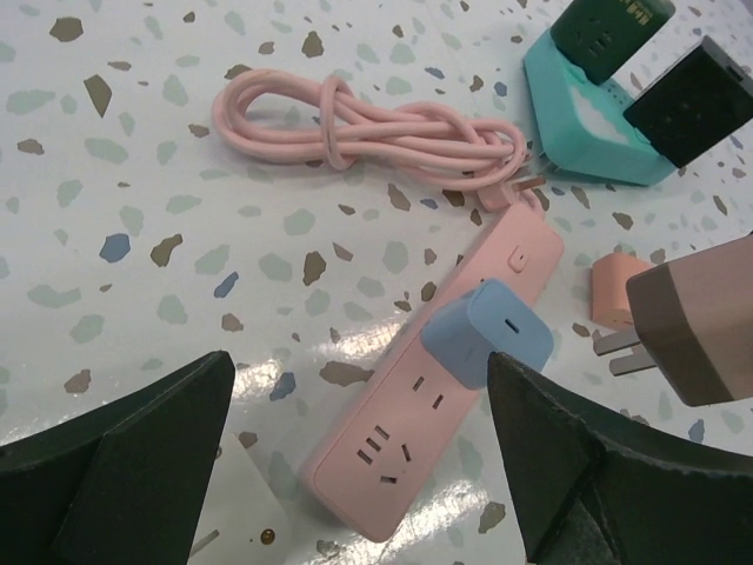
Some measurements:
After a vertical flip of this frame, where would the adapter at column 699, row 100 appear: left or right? right
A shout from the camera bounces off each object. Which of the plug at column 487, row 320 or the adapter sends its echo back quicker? the plug
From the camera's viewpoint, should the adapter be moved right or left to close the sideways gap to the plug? left
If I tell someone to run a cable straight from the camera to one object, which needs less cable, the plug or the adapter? the plug
